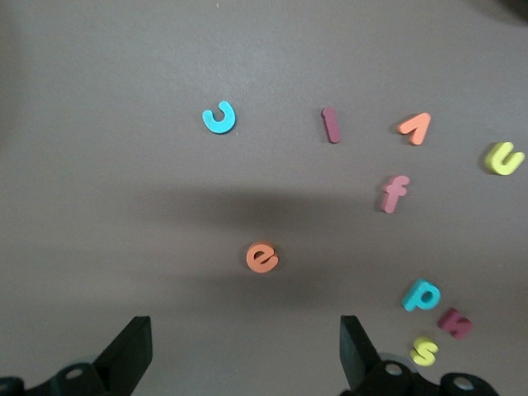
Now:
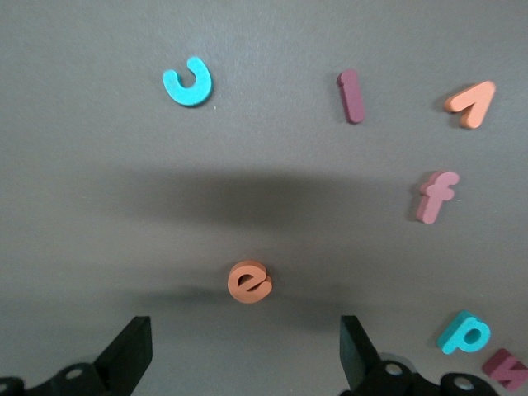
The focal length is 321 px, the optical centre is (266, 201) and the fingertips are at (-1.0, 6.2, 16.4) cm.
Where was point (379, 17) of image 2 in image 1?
[348, 71]
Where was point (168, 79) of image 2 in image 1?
[206, 116]
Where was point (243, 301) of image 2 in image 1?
[258, 271]
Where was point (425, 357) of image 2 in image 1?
[393, 315]
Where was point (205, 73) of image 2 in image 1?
[231, 111]
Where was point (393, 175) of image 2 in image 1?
[362, 178]
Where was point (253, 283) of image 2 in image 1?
[265, 257]
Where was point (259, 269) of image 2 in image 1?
[269, 247]
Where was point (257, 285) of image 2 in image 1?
[267, 258]
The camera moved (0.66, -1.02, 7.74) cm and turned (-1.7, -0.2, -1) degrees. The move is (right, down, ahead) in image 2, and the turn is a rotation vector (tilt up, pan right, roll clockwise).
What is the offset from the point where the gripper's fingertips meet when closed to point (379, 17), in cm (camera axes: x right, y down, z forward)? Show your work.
Match in image 1: (348, 71)
Lens distortion: small
Corrected for the turn = (348, 71) rotated by (1.7, 0.2, 1) degrees = (353, 61)
Parallax in y = 61 - 17 = 44 px
Pixels from centre = 61 - 201 = -140 px
Depth = (focal length · move down - pixels from centre · move ahead) / parallax = (321 · (-1.02) - (-140) · 7.74) / 44 = (-327.42 - (-1083.6)) / 44 = 756.18 / 44 = 17.2 cm
Right of the camera = (x - centre x) · depth / focal length = (379 - 266) · 17.2 / 321 = 6.1 cm
Down from the camera = (y - centre y) · depth / focal length = (17 - 201) · 17.2 / 321 = -9.9 cm
Offset = (right, down, depth) - fingertips = (6.1, -9.9, 17.2) - (-1.0, 6.2, 16.4) = (7.1, -16.1, 0.8) cm
Between the fingers? no
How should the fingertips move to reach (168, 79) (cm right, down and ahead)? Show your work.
Match in image 1: (206, 116)
Lens distortion: small
Corrected for the turn = (206, 116) rotated by (1.7, 0.2, 1) degrees = (208, 105)
Parallax in x = 208 - 168 = 40 px
Pixels from centre = 208 - 266 = -58 px
Depth = (focal length · move right - pixels from centre · move ahead) / parallax = (321 · 0.66 - (-58) · 7.74) / 40 = (211.86 - (-448.92)) / 40 = 660.78 / 40 = 16.5 cm
Right of the camera = (x - centre x) · depth / focal length = (168 - 266) · 16.5 / 321 = -5.0 cm
Down from the camera = (y - centre y) · depth / focal length = (79 - 201) · 16.5 / 321 = -6.3 cm
Offset = (right, down, depth) - fingertips = (-5.0, -6.3, 16.5) - (-1.0, 6.2, 16.4) = (-4.0, -12.5, 0.1) cm
Between the fingers? no
